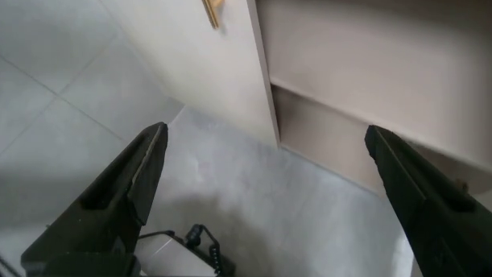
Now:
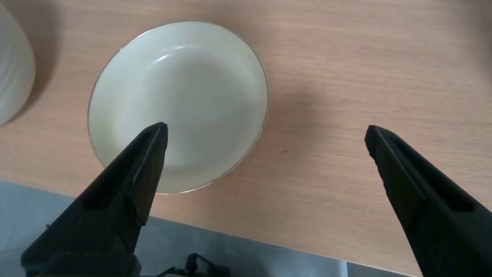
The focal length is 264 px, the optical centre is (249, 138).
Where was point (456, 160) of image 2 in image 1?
out of view
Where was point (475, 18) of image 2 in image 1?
out of view
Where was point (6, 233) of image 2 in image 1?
[70, 79]
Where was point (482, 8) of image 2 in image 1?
out of view
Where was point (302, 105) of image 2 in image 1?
out of view
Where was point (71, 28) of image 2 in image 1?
out of view
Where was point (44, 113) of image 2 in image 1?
out of view
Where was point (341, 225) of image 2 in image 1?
out of view
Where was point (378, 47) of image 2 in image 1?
out of view
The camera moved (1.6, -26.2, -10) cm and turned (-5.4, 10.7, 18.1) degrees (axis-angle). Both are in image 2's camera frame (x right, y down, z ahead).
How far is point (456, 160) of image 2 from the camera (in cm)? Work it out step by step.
Match in image 1: out of view, so can't triangulate
Depth by eye ≈ 18.2 cm
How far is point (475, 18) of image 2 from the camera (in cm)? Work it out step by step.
Match in image 1: out of view, so can't triangulate
Depth by eye ≈ 19.5 cm
